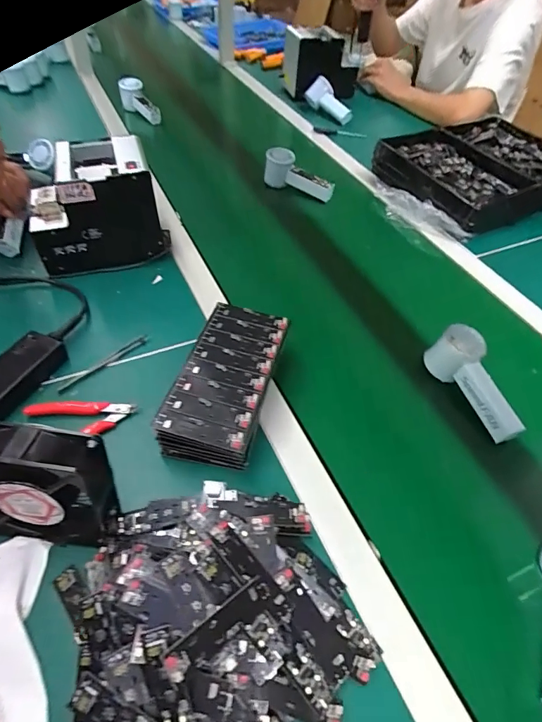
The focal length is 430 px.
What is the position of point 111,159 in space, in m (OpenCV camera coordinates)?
(-0.253, -0.320, 0.676)

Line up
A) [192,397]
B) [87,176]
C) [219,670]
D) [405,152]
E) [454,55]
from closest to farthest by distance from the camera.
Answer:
[219,670] < [192,397] < [87,176] < [405,152] < [454,55]

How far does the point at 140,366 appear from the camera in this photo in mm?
566

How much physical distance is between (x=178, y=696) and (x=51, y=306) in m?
0.54

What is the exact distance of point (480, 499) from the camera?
0.67m

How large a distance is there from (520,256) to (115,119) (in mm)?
1138

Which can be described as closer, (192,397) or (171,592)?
(171,592)

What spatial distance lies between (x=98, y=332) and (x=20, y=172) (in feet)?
1.25

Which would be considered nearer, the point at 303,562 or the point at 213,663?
the point at 213,663

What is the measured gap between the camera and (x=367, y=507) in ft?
2.45

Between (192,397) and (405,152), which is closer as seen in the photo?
(192,397)

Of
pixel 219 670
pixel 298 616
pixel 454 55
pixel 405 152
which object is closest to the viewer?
pixel 219 670

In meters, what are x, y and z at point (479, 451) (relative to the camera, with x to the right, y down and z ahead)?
(0.315, 0.136, 0.643)

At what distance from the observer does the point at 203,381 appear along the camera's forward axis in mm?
479

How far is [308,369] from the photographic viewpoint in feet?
2.10

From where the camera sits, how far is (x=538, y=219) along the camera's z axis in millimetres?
837

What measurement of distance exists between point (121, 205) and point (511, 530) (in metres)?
0.77

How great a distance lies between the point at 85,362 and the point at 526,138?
3.391 feet

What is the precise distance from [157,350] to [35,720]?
1.264ft

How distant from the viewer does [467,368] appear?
538 mm

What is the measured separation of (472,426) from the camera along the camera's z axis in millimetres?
627

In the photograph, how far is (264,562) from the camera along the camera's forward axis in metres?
0.37

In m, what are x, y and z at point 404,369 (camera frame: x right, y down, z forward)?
(0.192, 0.012, 0.614)
